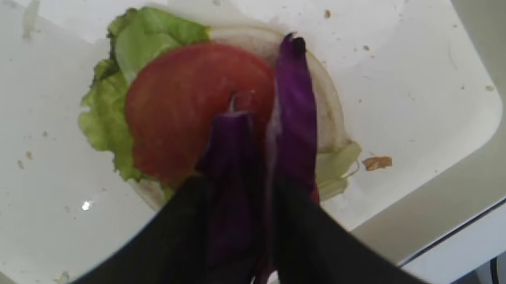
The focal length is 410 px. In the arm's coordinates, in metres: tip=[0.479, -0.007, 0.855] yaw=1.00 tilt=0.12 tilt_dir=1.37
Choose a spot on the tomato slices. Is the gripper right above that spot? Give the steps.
Tomato slices: pixel (191, 111)
Spot straight below the gripper: (238, 195)
Offset right in the image ≈ -0.013 m
Offset up in the image ≈ 0.022 m
Image right, in the arm's axes = (cos(yaw), sin(yaw)) = (cos(1.00), sin(1.00)) = (0.540, 0.841)
Image up, in the arm's axes = (-sin(yaw), cos(yaw)) = (-0.841, 0.540)
Move = offset right * image right + offset up * image up = -0.013 * (0.540, 0.841) + 0.022 * (-0.841, 0.540) = (-0.026, 0.001) m
Target = tip + move = (0.479, -0.007) + (-0.026, 0.001) = (0.453, -0.006) m
Distance to move = sqrt((-0.026)^2 + 0.001^2) = 0.026 m
Lined up (within 0.02 m)? 0.026 >= 0.02, so no
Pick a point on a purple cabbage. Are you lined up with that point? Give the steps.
Purple cabbage: pixel (259, 174)
Spot straight below the gripper: (238, 195)
Offset right in the image ≈ 0.007 m
Offset up in the image ≈ 0.004 m
Image right, in the arm's axes = (cos(yaw), sin(yaw)) = (cos(1.00), sin(1.00)) = (0.540, 0.841)
Image up, in the arm's axes = (-sin(yaw), cos(yaw)) = (-0.841, 0.540)
Move = offset right * image right + offset up * image up = 0.007 * (0.540, 0.841) + 0.004 * (-0.841, 0.540) = (0.000, 0.008) m
Target = tip + move = (0.479, -0.007) + (0.000, 0.008) = (0.479, 0.001) m
Distance to move = sqrt(0.000^2 + 0.008^2) = 0.008 m
Lined up (within 0.02 m)? 0.008 < 0.02, so yes
